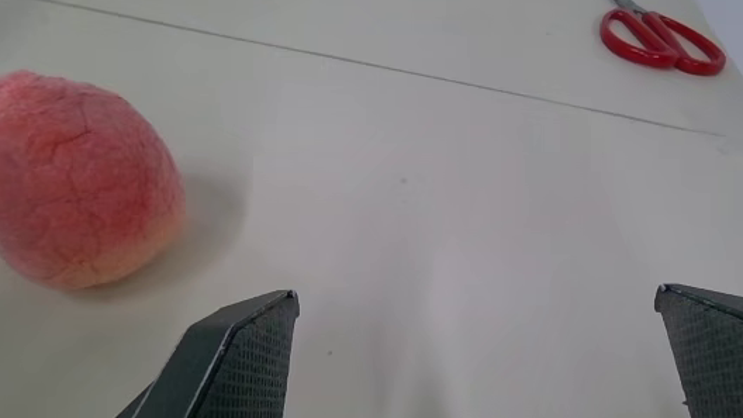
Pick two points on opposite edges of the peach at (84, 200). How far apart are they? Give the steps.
Actual span: about 6.1 cm
Edges: (84, 83), (84, 287)
Span in pixels = 287 - 83 = 204 px
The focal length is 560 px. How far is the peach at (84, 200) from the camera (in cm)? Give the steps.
Distance = focal length * actual span / span in pixels = 560 * 6.1 / 204 = 16.7 cm
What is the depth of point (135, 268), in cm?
17.7
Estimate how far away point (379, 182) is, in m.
0.231
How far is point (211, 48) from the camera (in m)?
0.281
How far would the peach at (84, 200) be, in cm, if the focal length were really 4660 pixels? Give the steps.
Distance = focal length * actual span / span in pixels = 4660 * 6.1 / 204 = 139.3 cm
